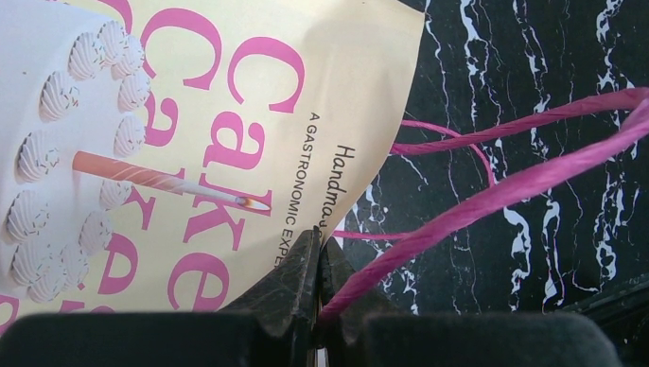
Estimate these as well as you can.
Prompt: Tell me how far into the scene the spot at (x=474, y=279) sits, measured from the camera.
Response: ~14.3 inches

Prompt: How far into the scene is the spot at (x=643, y=309), counting from the camera?
Response: ~16.6 inches

Prompt: the depth at the spot at (x=240, y=229)?
Response: ~5.7 inches

Prompt: Depth comparison between the spot at (x=517, y=222) and the spot at (x=27, y=190): which is farther?
Response: The spot at (x=517, y=222)

Prompt: Estimate, in the real 3D scene, the distance from the spot at (x=27, y=190) to the spot at (x=106, y=99).
Response: ~1.5 inches

Prompt: Which is closer to the camera if you compare the spot at (x=405, y=190) and the spot at (x=106, y=99)?
Response: The spot at (x=106, y=99)

